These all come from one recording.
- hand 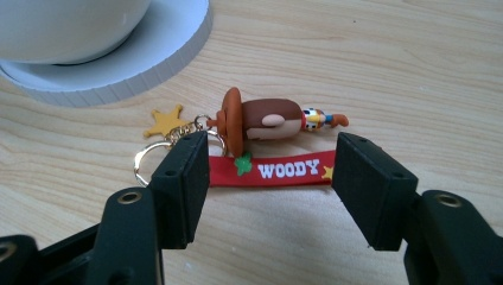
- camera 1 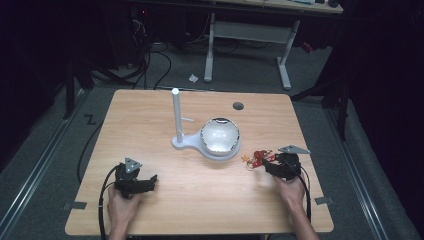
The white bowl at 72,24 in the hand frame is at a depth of 5.2 inches.
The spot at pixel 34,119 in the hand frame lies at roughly 6.7 inches from the camera.
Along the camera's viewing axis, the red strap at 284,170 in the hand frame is 5.5 inches out.
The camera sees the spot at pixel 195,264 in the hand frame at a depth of 4.8 inches.
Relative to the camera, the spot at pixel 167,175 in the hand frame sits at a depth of 2.8 inches.
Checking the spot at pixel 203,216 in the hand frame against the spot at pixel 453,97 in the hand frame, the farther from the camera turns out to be the spot at pixel 453,97 in the hand frame.
